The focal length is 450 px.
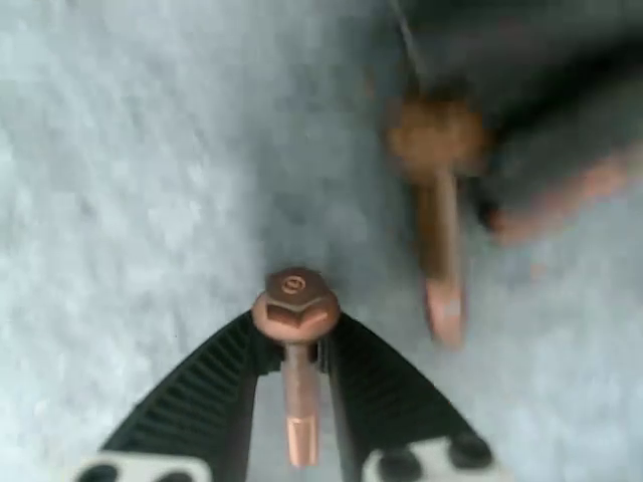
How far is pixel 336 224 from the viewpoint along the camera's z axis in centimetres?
11.2

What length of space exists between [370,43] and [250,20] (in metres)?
0.023

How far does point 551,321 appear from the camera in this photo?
0.129 metres

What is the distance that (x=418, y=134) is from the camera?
0.265 feet

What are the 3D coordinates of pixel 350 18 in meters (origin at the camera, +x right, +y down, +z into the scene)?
(0.006, -0.041, 0.084)

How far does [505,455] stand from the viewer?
0.565 feet

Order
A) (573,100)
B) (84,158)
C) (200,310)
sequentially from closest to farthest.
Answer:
(573,100) < (84,158) < (200,310)

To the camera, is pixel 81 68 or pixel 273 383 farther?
pixel 273 383

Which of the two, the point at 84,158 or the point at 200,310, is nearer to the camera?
the point at 84,158

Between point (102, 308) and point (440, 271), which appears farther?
point (102, 308)

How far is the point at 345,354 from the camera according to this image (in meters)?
0.107

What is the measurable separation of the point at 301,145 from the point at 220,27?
0.091ft

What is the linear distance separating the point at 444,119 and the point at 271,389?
0.111 metres

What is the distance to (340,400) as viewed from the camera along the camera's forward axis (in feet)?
0.313

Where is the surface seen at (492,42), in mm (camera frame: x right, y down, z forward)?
(27, -31, 70)

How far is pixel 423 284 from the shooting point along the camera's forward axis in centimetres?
12.3

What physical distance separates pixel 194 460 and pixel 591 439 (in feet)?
0.495

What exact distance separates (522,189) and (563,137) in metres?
0.011

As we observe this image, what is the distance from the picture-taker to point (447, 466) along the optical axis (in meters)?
0.074

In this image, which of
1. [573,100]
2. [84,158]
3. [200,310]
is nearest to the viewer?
[573,100]

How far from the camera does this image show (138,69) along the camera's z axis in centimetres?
9.1

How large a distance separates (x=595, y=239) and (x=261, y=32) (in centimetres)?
9.1

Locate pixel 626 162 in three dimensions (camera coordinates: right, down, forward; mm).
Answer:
(59, -15, 88)
